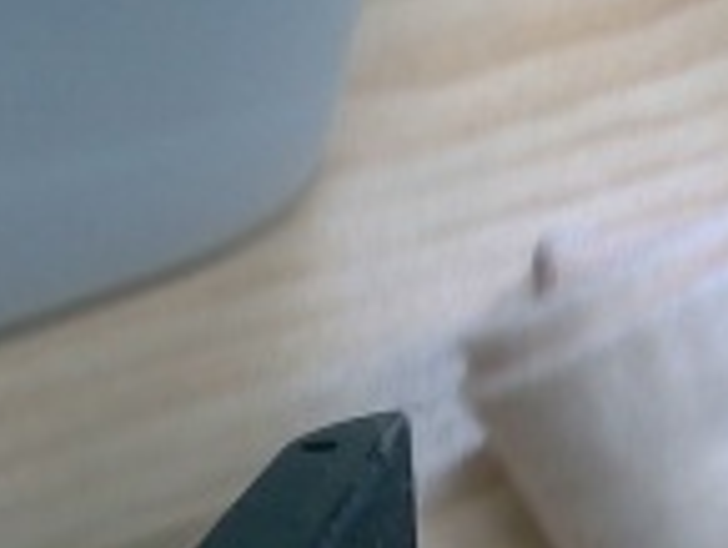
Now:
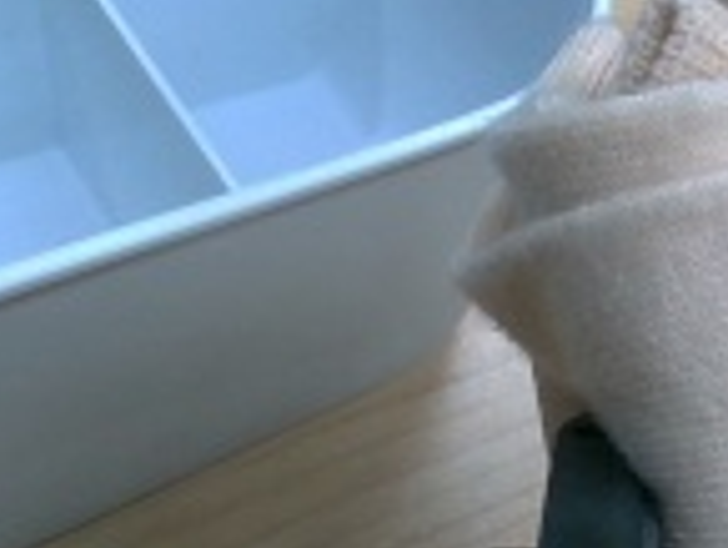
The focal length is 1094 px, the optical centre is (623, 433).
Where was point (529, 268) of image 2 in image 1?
moved
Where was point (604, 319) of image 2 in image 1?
moved
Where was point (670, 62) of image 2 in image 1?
moved
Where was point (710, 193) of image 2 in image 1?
moved
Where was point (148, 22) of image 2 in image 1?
out of view
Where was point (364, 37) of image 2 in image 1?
out of view
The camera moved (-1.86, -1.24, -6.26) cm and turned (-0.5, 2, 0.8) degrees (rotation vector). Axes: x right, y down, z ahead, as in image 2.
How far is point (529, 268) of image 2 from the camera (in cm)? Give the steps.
In image 1: it moved, so can't triangulate
Estimated depth: about 8.4 cm
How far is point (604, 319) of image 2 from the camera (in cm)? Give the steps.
In image 1: it moved, so can't triangulate
Estimated depth: about 8.2 cm
